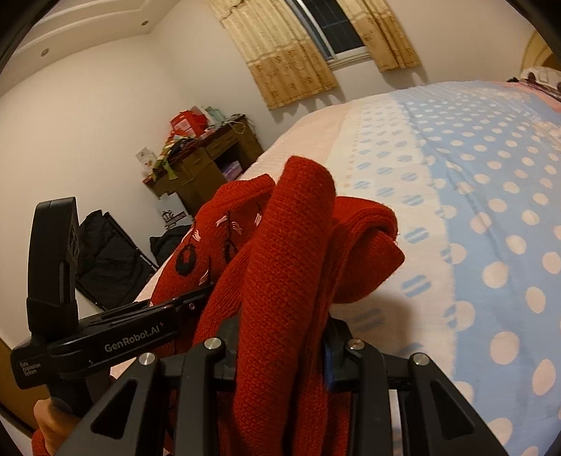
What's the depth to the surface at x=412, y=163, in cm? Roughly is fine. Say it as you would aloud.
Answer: Thirty-four centimetres
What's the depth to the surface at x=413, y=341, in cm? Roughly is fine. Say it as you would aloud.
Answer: Fourteen centimetres
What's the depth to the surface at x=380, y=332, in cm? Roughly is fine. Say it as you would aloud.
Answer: Sixteen centimetres
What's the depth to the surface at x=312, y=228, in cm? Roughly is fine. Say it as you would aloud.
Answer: Eight centimetres
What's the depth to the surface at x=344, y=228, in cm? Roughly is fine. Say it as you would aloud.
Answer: Ten centimetres
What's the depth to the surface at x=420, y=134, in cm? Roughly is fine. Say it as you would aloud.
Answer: Forty-one centimetres
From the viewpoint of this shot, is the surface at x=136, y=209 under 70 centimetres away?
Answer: No
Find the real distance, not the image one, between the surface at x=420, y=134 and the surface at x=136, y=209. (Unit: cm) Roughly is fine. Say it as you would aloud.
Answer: Two hundred six centimetres
